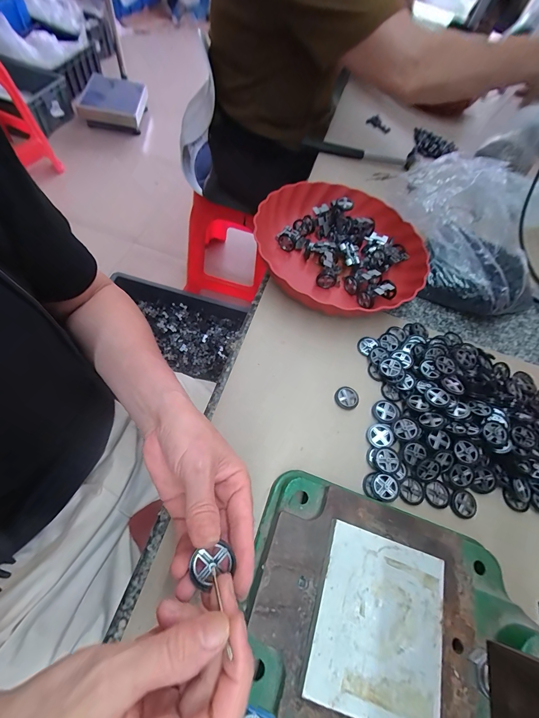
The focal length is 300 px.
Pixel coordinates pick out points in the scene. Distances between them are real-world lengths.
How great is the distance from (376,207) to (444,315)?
7.79 inches

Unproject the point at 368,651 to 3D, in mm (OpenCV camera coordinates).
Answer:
(69, 204, 207)

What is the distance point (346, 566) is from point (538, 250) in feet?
2.350

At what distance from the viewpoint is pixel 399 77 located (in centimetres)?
45.2

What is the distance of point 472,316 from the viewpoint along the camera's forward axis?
1.490ft

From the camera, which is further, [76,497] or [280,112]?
[280,112]

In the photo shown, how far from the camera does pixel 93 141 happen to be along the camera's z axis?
167.1 centimetres

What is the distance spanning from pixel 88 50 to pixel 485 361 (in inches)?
100.11

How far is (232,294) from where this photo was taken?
1142 millimetres

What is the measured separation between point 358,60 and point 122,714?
0.813 metres

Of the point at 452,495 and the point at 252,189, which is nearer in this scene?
the point at 452,495

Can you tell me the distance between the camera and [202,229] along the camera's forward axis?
3.391ft

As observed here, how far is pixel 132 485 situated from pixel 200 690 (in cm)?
31.2

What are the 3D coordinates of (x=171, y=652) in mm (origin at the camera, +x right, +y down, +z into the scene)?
(-46, 138, 140)

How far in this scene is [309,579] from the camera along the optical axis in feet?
0.761

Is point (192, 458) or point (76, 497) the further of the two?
point (76, 497)

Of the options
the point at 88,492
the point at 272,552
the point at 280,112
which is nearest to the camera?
the point at 272,552

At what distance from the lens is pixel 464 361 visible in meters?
0.377

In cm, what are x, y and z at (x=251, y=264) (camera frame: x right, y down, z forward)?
(-8.5, -44.0, 138.0)

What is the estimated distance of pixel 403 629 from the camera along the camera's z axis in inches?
8.50

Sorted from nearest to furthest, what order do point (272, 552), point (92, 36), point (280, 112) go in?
point (272, 552) < point (280, 112) < point (92, 36)

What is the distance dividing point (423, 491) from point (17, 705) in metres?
0.332

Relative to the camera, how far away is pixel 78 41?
1.664m
